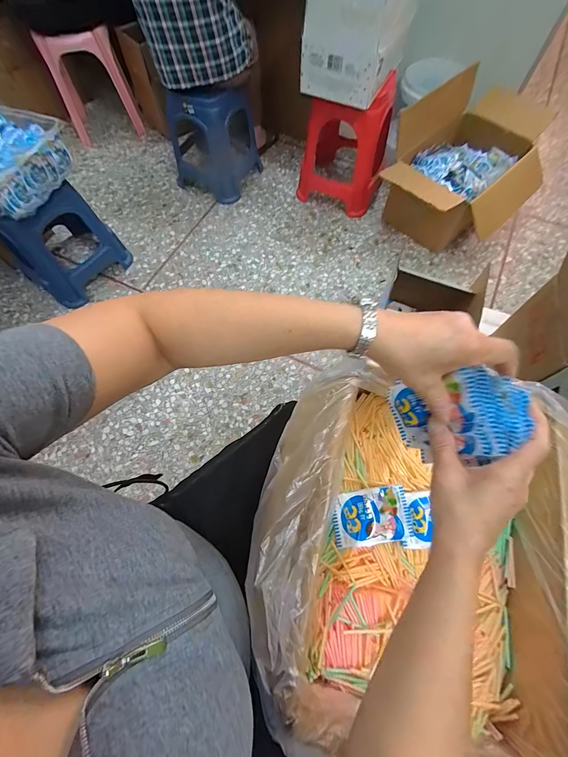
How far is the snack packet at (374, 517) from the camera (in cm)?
42.8
